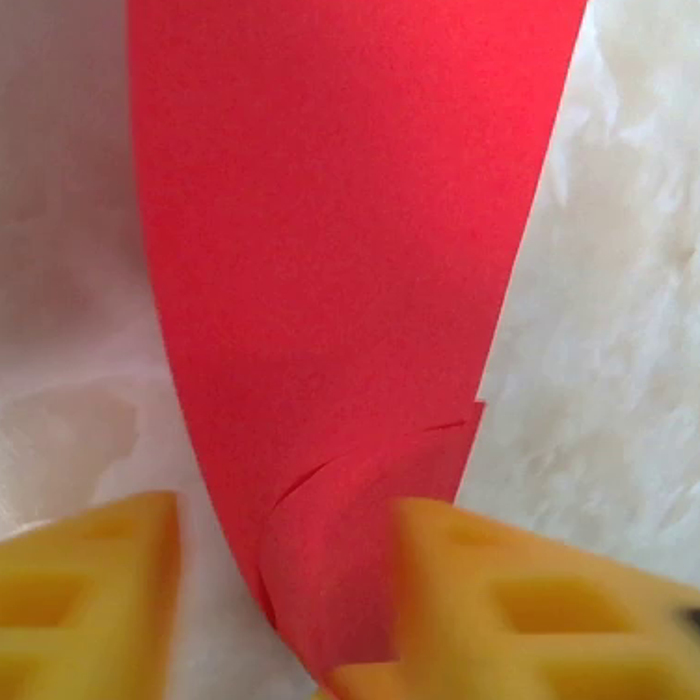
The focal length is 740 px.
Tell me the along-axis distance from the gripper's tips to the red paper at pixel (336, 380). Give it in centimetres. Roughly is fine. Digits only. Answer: 3
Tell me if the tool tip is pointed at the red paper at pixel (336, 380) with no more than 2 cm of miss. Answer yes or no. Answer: Yes
